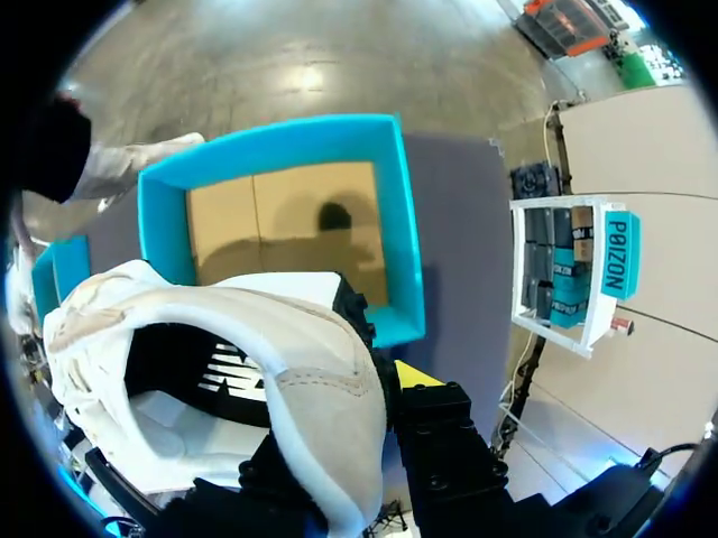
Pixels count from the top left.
**From this vantage point, how far off is the surface at (248,238) in m?**
0.359 m

**What's the distance from my viewpoint to the surface at (546,430) in m?**
1.256 m

**Is the camera more than 2.3 m away from the surface at (541,216)? True or false?**
false

**How distant is the surface at (232,243) from the surface at (461,94) in m?**
1.645 m

